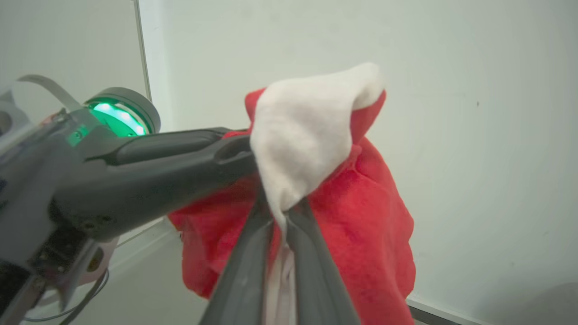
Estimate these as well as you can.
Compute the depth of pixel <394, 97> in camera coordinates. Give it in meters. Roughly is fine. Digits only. 0.47
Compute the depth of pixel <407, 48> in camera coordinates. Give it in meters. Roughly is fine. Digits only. 0.43
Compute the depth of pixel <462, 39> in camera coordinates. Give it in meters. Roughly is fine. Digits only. 0.39
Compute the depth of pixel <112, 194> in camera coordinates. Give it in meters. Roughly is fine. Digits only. 0.08
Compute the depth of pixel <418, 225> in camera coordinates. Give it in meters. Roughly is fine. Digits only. 0.53
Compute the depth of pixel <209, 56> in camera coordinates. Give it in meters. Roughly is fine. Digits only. 0.66
